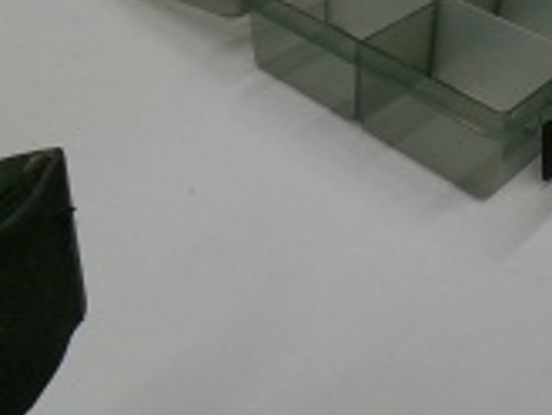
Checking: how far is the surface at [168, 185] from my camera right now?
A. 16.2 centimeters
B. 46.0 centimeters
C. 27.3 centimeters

C

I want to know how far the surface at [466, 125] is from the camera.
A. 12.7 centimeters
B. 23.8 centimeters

B

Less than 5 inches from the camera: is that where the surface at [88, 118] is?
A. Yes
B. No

B

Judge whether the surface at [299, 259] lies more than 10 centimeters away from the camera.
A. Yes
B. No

A

